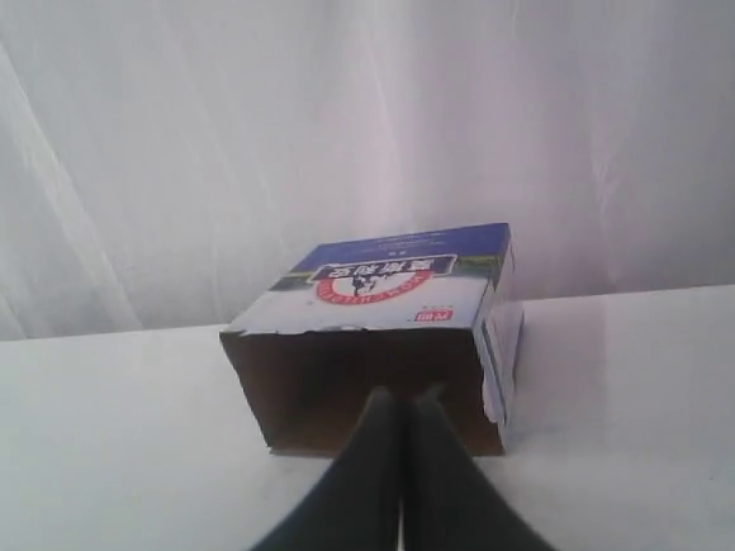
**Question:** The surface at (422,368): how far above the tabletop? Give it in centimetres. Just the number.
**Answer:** 8

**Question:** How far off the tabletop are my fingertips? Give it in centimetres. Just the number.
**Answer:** 29

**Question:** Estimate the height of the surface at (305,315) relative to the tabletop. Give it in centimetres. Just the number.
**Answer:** 13

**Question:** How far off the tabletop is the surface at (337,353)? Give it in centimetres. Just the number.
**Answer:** 10

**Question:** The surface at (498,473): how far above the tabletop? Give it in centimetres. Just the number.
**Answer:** 0

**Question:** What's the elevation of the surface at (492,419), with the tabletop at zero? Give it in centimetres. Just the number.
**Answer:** 4

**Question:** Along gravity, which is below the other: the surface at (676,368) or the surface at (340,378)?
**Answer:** surface at (676,368)

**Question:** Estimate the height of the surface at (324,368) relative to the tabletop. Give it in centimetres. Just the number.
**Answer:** 7

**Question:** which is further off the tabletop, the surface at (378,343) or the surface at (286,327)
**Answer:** surface at (286,327)

